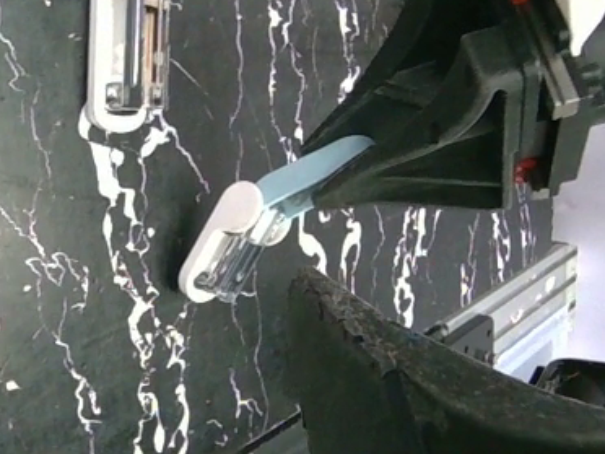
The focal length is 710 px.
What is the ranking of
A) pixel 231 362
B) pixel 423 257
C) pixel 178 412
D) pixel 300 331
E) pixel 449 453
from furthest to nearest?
pixel 423 257 > pixel 231 362 > pixel 178 412 > pixel 300 331 > pixel 449 453

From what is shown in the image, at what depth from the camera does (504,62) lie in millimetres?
230

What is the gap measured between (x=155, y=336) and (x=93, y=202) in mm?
82

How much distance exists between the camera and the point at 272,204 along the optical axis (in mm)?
333

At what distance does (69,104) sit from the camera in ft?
0.964

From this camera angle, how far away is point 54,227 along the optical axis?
0.973 feet

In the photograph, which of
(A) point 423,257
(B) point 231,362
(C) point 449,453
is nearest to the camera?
(C) point 449,453

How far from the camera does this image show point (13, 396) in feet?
0.957

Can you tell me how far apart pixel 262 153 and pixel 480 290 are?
12.35 inches

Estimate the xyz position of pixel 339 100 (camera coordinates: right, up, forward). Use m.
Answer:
(0.021, 0.079, 0.451)

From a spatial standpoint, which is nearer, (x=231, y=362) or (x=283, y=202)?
(x=283, y=202)

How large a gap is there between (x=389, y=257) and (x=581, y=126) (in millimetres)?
274

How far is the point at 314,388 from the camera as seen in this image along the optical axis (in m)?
0.129

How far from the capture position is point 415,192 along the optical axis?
31.6cm

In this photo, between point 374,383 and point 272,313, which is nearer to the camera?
point 374,383

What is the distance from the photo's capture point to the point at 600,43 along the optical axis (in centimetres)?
25.1

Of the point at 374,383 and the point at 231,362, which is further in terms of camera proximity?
the point at 231,362

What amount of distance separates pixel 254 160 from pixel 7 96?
6.22 inches

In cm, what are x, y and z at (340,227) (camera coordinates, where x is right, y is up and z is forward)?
(2.2, 0.0, 47.1)

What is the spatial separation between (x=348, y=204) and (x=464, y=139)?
2.43 inches

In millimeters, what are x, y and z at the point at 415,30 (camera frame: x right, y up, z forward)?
(41, 74, 274)

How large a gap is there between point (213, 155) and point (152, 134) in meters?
0.045

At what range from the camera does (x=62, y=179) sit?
0.296m
